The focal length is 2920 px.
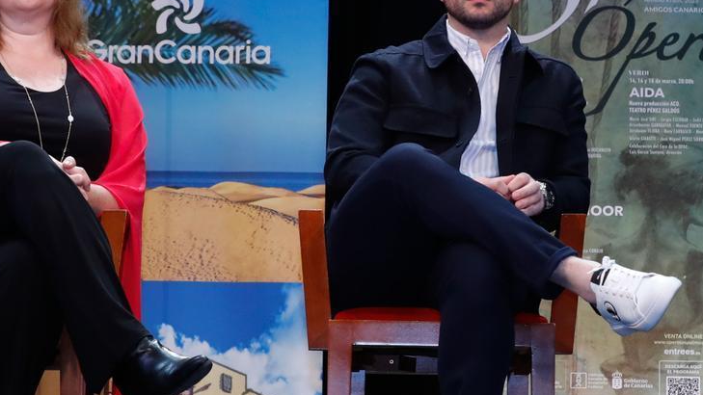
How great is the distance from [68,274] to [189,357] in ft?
1.00

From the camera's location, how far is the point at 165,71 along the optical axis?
8.07 metres

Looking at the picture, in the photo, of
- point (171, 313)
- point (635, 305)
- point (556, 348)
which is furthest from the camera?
point (171, 313)

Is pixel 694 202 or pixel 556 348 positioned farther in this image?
pixel 694 202

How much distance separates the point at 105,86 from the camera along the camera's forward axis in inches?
259

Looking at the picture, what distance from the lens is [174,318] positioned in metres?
7.84

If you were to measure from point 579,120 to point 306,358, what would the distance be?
159 cm

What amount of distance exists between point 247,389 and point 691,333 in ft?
4.21

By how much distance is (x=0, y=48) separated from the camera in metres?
6.50

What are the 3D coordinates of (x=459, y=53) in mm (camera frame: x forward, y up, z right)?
(6448, 318, 239)

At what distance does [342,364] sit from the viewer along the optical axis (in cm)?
566

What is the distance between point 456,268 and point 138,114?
4.75 feet

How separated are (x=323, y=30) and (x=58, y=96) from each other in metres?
1.76

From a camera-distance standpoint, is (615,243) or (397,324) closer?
(397,324)

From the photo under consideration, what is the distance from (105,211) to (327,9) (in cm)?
219

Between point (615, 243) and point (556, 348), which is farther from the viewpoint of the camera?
point (615, 243)

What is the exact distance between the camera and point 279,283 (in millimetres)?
7807

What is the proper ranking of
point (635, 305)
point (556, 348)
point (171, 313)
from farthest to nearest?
point (171, 313), point (556, 348), point (635, 305)

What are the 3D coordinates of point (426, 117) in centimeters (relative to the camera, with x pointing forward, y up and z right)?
(627, 17, 16)

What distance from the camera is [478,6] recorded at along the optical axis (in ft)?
21.0

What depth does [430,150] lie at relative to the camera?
246 inches

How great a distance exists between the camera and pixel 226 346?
7782 millimetres

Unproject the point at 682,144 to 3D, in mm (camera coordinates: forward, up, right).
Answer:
(8225, 148, 931)
